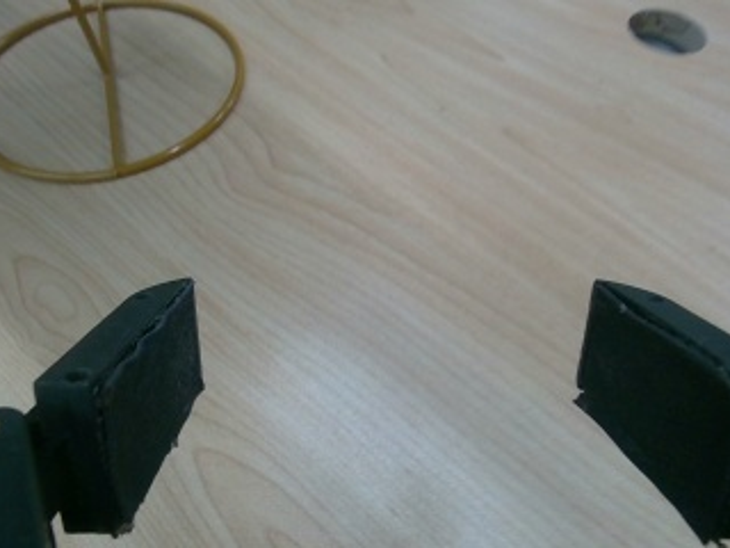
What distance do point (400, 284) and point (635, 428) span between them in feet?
0.466

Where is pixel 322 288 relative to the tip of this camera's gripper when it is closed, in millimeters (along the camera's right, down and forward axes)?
(-23, 0, 106)

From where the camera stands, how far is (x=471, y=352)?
0.207 metres

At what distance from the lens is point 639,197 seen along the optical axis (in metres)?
0.257

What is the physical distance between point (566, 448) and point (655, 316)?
0.416 feet

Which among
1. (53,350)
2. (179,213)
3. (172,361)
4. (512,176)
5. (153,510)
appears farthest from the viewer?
(512,176)

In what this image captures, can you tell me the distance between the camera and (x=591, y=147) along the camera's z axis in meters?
0.274

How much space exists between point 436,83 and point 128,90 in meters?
0.180

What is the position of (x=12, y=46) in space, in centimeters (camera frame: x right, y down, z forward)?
(-21.7, -14.0, 29.4)

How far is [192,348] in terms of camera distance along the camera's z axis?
3.69 inches

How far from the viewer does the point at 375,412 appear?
0.192m

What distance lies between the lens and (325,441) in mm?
185

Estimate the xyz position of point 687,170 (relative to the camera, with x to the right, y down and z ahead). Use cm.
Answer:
(17.1, -5.5, 26.8)

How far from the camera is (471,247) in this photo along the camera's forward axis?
0.235 meters

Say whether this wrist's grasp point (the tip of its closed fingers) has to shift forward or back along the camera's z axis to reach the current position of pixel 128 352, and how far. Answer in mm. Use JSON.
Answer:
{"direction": "back", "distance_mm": 42}

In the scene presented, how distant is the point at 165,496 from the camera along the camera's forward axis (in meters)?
0.172

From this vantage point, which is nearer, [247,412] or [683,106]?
[247,412]

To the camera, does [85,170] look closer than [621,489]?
No

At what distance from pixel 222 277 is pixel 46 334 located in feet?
0.247

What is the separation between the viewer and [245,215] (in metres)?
0.237

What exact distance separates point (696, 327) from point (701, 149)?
0.252m

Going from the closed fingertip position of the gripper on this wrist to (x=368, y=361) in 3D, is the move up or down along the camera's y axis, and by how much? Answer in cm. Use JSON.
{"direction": "down", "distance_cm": 2.9}

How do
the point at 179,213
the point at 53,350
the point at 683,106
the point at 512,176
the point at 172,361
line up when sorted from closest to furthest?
the point at 172,361, the point at 53,350, the point at 179,213, the point at 512,176, the point at 683,106

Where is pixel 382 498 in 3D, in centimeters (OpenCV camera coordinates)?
(0.6, 8.0, 17.6)

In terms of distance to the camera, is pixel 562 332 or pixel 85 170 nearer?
pixel 562 332

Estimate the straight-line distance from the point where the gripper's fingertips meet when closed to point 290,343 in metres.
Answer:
0.101
